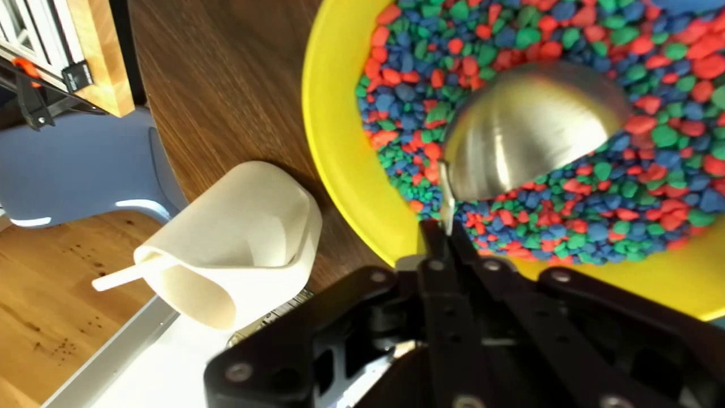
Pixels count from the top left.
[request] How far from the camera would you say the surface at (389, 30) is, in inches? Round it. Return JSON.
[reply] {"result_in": 6}
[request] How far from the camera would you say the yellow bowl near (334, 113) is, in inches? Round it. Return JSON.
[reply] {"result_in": 7}
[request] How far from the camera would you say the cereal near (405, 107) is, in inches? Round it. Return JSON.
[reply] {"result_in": 7}
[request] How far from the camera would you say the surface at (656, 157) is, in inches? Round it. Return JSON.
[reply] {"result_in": 6}
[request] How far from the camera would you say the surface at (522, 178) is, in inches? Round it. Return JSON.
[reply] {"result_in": 5}
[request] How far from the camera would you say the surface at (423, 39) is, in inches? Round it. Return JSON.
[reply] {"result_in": 6}
